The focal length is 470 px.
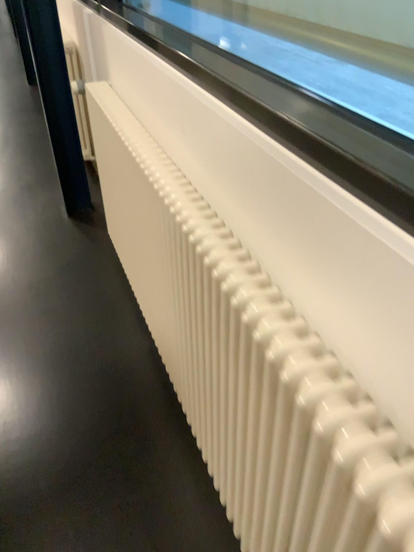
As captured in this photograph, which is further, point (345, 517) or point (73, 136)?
point (73, 136)

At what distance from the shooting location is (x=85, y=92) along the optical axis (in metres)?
2.05

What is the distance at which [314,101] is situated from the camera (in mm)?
870

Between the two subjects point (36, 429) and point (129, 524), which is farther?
point (36, 429)

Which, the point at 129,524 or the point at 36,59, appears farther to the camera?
the point at 36,59

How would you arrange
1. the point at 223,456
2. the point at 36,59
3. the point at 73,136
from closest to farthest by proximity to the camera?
the point at 223,456, the point at 36,59, the point at 73,136

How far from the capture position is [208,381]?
3.73 feet

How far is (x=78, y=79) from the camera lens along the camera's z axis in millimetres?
2863

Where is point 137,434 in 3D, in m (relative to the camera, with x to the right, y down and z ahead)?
(-0.23, 0.54, 1.61)

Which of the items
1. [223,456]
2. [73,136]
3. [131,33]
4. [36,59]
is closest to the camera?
[223,456]

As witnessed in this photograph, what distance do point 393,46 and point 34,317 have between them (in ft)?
13.2

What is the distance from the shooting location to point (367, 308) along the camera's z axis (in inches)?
25.1

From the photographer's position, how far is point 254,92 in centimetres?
93

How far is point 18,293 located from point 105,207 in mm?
576

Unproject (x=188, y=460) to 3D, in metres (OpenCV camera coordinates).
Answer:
(-0.06, 0.59, 1.51)

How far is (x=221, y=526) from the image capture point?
1.34m

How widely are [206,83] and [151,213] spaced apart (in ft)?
1.23

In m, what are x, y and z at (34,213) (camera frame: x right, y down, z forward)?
(-1.06, -0.38, 2.89)

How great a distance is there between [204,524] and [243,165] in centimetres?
102

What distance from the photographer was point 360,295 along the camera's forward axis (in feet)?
2.12

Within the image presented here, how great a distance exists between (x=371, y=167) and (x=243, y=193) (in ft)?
1.20

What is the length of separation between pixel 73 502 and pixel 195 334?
695mm

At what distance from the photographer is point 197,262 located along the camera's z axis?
0.97m
